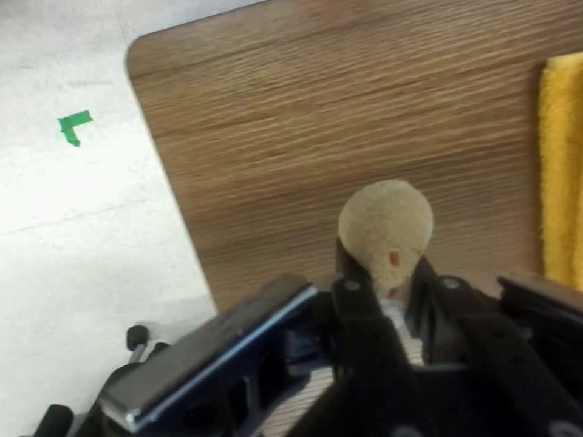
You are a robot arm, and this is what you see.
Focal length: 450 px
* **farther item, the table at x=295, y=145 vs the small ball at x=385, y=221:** the table
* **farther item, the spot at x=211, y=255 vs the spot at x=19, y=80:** the spot at x=19, y=80
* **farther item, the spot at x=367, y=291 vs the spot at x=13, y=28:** the spot at x=13, y=28
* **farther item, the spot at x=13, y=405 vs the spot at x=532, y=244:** the spot at x=13, y=405
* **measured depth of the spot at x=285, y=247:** 28.1 centimetres
